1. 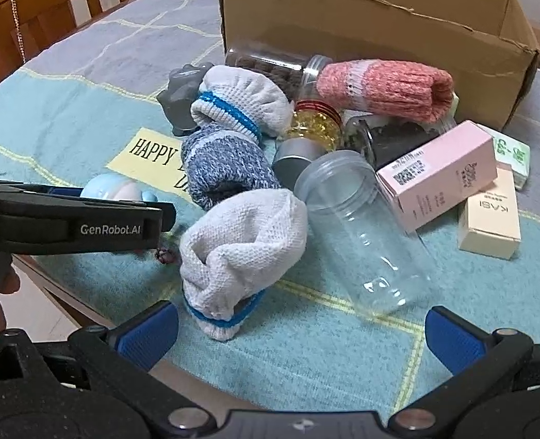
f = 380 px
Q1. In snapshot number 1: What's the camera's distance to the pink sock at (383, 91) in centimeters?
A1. 22.7

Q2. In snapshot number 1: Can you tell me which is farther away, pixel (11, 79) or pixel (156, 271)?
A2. pixel (11, 79)

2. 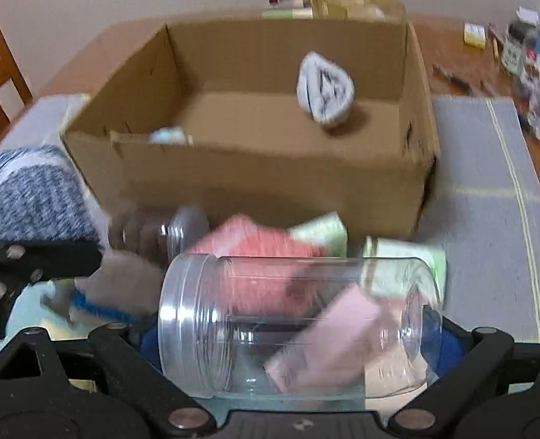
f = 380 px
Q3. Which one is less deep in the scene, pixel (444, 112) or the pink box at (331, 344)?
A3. pink box at (331, 344)

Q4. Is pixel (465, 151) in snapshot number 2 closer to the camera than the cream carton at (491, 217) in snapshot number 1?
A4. No

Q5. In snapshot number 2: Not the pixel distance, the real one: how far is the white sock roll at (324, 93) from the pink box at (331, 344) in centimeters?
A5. 31.6

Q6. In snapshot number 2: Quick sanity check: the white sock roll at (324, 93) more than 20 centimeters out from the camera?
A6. Yes

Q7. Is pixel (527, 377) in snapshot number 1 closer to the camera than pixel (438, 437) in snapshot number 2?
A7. No

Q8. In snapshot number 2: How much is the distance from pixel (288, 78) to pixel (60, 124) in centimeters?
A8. 34.2

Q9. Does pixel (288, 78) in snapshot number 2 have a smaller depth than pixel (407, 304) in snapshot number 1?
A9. No

